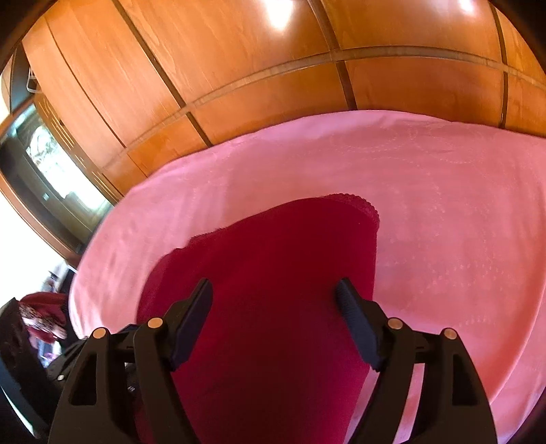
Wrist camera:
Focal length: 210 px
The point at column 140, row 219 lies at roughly 17 inches from the camera.
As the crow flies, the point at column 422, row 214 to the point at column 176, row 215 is 15 inches.
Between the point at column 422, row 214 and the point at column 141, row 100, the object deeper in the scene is the point at column 141, row 100.
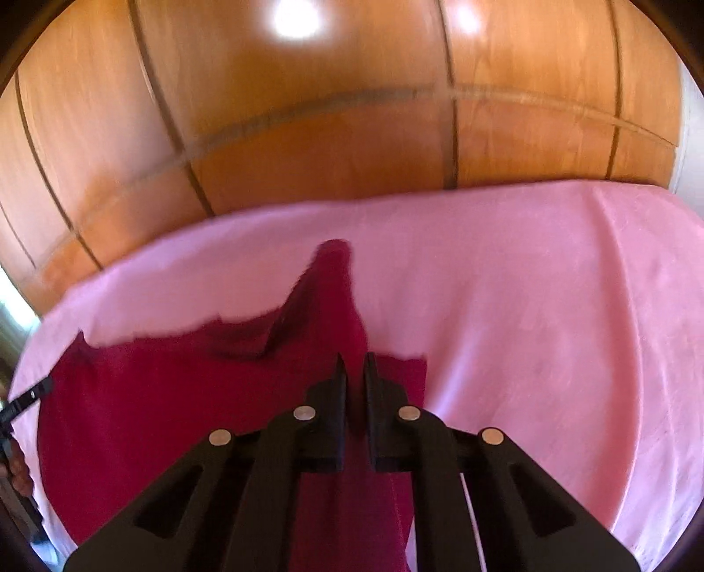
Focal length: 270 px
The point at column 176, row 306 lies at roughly 11 inches from the camera.
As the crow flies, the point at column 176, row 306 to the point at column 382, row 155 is 13 inches.
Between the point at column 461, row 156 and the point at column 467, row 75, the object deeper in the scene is the point at column 461, row 156.
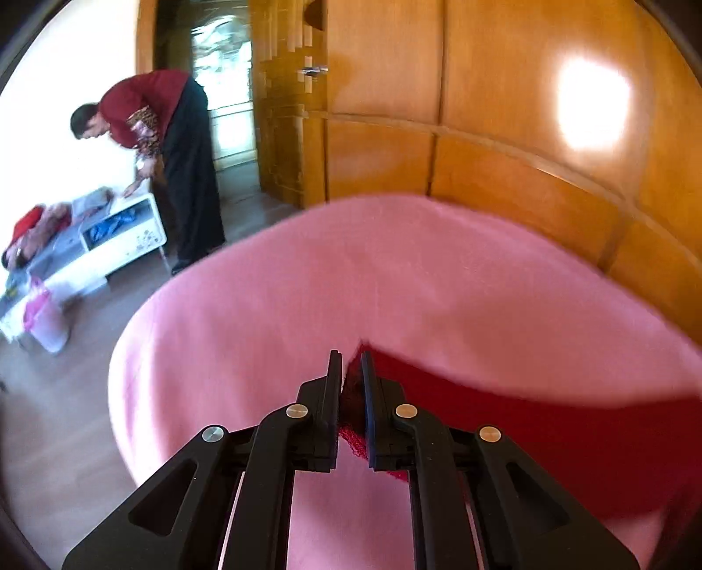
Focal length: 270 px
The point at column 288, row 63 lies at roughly 42 inches from the camera.
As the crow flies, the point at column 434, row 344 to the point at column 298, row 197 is 64 inches.
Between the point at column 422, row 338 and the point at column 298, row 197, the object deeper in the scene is the point at column 298, row 197.
